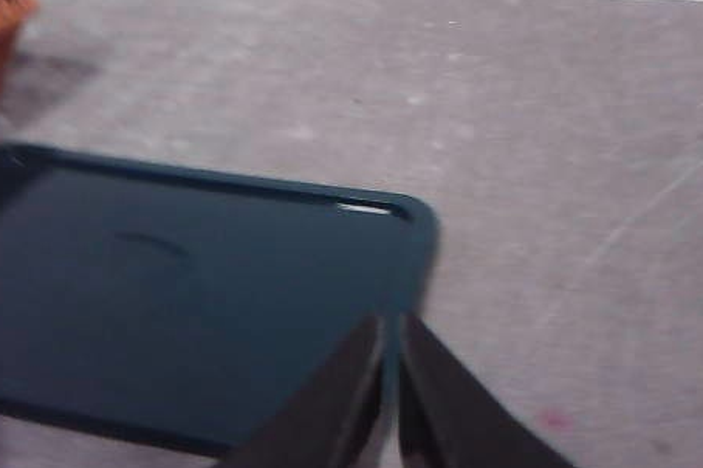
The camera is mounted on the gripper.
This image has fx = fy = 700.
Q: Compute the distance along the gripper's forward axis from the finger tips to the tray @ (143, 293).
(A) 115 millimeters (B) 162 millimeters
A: (B)
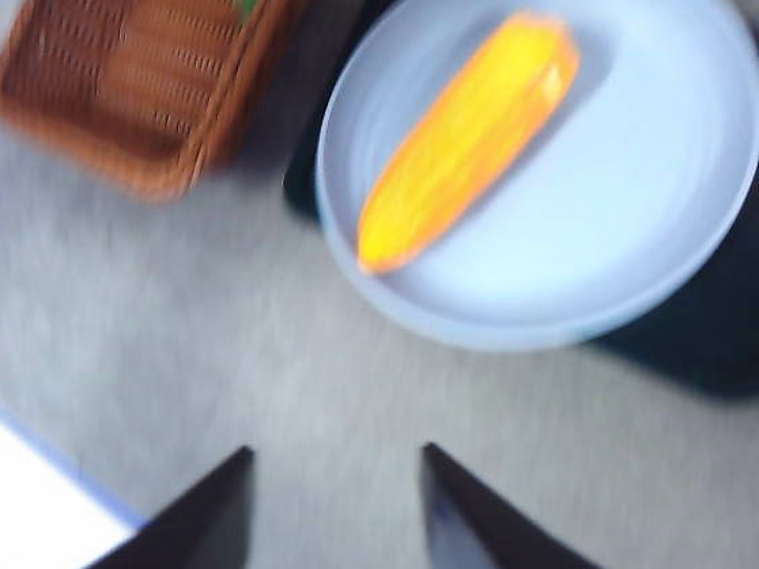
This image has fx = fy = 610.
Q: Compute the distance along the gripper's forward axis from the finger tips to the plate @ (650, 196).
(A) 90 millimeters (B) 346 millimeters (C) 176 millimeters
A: (C)
